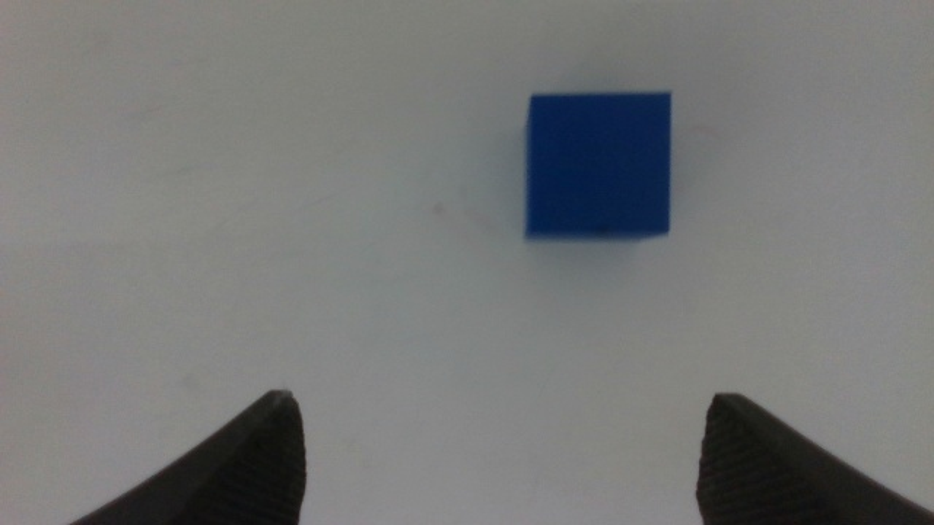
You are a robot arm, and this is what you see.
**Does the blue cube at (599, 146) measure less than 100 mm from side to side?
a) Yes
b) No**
a

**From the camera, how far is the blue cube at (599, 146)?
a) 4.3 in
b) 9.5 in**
b

